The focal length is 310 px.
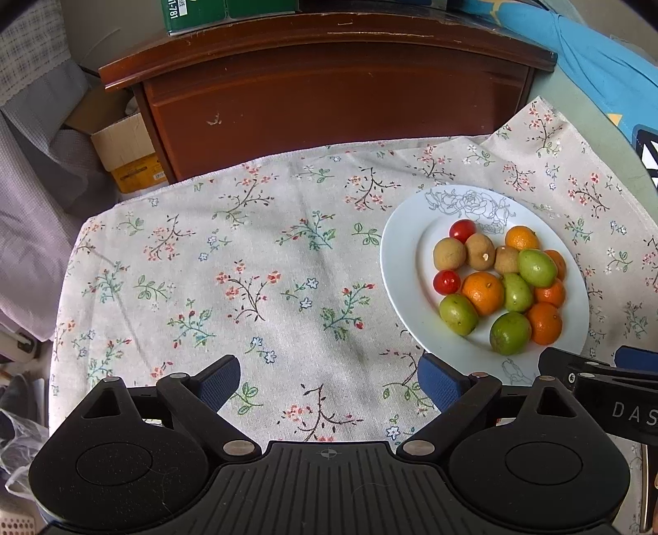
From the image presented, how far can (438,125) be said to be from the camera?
31.7 centimetres

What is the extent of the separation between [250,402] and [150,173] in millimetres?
414

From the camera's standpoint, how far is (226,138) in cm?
27.7

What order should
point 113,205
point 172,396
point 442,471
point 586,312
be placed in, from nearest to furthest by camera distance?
1. point 442,471
2. point 172,396
3. point 586,312
4. point 113,205

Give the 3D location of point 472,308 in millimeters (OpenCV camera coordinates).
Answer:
(98, 17, 196)

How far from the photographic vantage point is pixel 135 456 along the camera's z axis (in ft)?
0.163

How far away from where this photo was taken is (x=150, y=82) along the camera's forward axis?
0.199 m

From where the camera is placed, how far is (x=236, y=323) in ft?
0.715

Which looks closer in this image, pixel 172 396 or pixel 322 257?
pixel 172 396

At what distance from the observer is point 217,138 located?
0.273 m

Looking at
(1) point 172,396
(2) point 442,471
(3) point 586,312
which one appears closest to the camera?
(2) point 442,471

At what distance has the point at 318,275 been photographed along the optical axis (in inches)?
9.36

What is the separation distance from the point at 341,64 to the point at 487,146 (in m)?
0.222

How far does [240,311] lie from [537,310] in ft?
0.738

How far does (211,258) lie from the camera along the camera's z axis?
25.1 cm

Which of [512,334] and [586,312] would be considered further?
[586,312]

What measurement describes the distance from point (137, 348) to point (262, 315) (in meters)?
0.107

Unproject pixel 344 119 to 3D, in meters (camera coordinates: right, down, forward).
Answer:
(0.015, -0.174, 0.291)

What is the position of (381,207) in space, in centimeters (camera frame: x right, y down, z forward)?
(4.8, -7.2, 27.9)

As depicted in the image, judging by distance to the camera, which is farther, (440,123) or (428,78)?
(440,123)

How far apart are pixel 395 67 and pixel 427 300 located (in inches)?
8.96

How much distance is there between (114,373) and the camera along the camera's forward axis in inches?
7.51

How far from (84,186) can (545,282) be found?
0.586 metres
